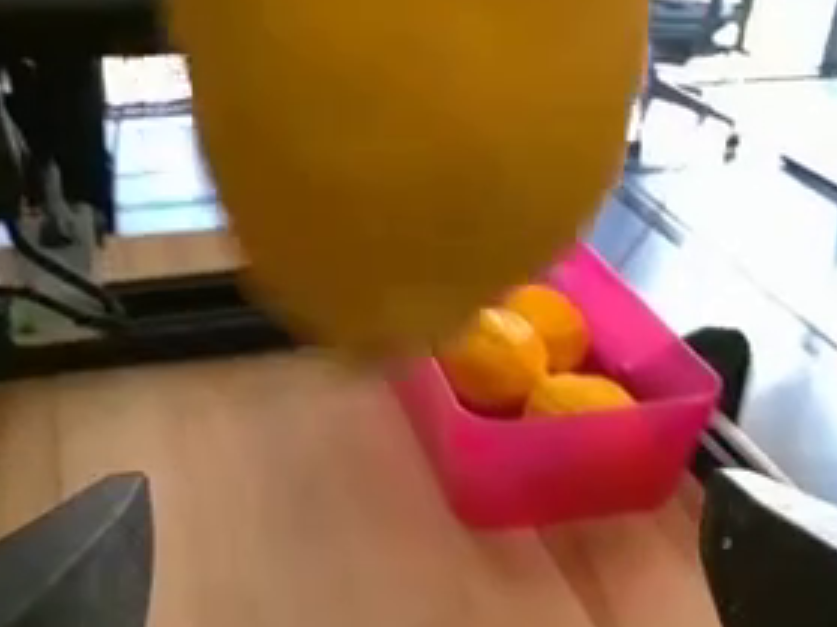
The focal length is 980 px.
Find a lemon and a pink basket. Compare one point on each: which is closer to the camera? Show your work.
Lemon: pixel (409, 61), depth ≈ 10.0 cm
Pink basket: pixel (559, 433), depth ≈ 41.8 cm
Comparison: 10.0 < 41.8
Closer to the camera: lemon
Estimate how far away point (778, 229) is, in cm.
299.6
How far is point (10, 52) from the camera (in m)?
0.79
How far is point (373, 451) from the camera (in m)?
0.50
